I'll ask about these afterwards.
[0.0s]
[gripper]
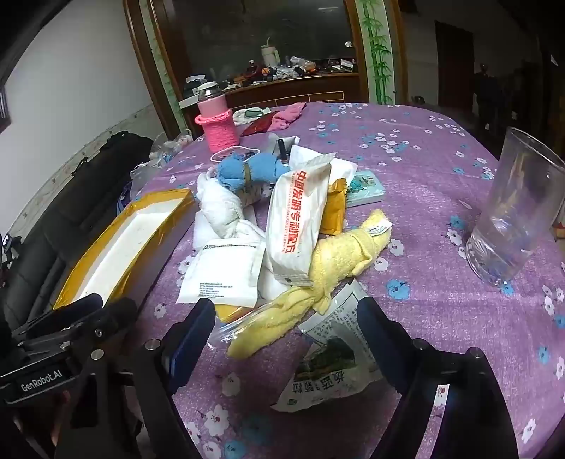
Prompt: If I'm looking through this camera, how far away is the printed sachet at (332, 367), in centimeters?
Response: 12.0

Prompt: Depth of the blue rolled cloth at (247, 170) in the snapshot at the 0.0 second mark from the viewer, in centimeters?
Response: 22.2

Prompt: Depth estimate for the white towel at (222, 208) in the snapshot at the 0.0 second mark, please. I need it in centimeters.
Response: 21.2

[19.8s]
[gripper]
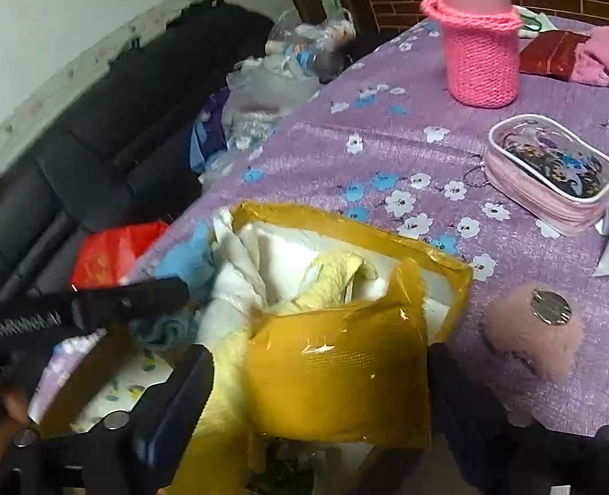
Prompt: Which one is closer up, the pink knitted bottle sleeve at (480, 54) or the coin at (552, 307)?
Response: coin

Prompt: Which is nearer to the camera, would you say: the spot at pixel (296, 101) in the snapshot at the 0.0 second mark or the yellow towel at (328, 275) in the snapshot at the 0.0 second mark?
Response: yellow towel at (328, 275) in the snapshot at the 0.0 second mark

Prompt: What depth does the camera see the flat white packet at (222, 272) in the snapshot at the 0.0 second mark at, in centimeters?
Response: 18.1

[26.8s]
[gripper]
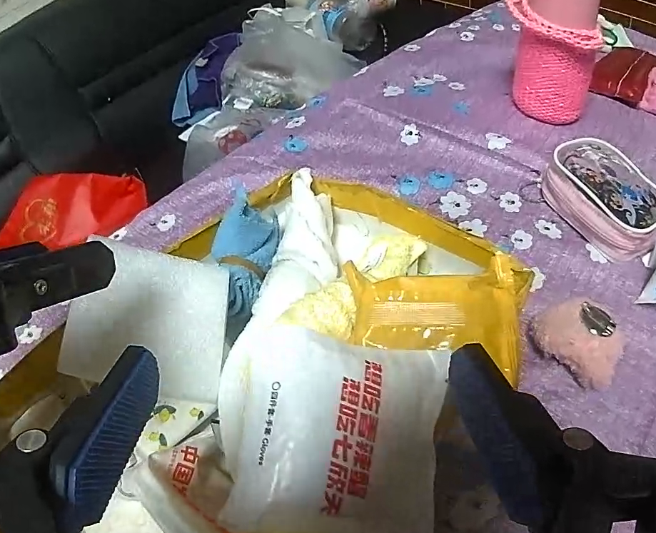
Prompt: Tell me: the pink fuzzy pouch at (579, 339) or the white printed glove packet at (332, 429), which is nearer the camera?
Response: white printed glove packet

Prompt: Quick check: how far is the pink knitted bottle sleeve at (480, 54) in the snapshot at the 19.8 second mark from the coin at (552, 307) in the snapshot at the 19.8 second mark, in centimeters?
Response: 20.1

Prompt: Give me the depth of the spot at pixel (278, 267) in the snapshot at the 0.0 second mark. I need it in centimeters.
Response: 17.3

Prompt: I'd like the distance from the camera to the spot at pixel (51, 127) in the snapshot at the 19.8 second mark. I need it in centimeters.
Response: 79.3

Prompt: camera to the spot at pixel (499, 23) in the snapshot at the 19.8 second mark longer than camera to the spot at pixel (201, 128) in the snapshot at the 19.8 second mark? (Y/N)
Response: N.

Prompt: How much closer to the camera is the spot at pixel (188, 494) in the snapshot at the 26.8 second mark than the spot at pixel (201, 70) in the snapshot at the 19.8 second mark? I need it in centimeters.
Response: 88.4

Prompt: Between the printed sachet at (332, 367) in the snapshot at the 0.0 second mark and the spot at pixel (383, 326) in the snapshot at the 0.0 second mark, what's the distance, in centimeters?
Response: 6.0

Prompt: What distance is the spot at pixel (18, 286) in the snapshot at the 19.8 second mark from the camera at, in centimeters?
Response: 76.1

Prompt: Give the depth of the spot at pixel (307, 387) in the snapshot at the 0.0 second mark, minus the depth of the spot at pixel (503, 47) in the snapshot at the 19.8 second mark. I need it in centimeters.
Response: -8.9

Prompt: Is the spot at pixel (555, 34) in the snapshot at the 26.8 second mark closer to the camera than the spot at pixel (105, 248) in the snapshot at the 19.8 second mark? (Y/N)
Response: Y.

